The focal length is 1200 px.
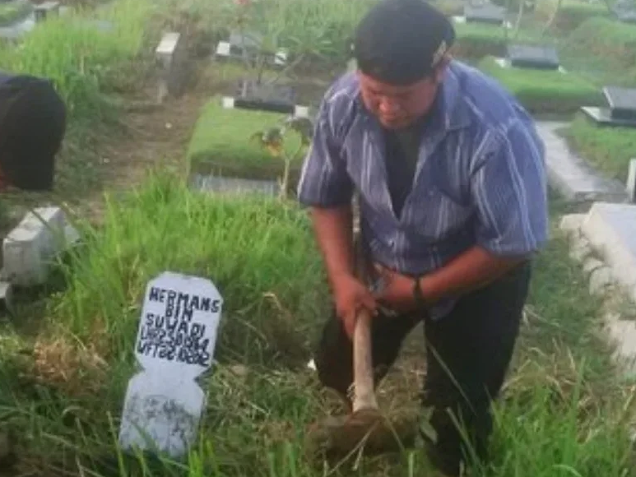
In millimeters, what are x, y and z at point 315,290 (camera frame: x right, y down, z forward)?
(-8, 176, 4062)

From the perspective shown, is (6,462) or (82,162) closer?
(6,462)

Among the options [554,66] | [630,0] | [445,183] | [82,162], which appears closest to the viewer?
[445,183]

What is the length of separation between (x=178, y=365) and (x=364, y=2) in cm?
739

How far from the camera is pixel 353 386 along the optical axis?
2958 millimetres

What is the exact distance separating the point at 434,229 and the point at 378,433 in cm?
46

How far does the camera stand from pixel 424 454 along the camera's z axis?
103 inches

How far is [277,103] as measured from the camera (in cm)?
724

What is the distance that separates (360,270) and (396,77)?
2.44 feet

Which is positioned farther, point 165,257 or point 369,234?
point 165,257

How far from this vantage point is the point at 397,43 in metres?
2.24

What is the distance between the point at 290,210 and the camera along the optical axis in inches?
187

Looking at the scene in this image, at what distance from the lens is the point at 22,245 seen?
14.0 ft

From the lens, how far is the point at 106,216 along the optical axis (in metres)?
4.72

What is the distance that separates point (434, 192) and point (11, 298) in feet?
7.15

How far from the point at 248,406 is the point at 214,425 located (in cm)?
15

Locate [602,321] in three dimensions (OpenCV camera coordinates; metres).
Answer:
(1.06, 0.31, 4.55)

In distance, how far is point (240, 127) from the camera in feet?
21.6

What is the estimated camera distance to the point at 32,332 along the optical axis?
4002 mm

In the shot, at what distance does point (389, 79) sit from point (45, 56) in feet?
15.7

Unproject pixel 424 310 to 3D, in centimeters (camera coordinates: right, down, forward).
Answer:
(24, 16, 276)

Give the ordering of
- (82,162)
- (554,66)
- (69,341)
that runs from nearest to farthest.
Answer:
1. (69,341)
2. (82,162)
3. (554,66)

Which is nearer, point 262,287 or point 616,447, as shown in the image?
point 616,447
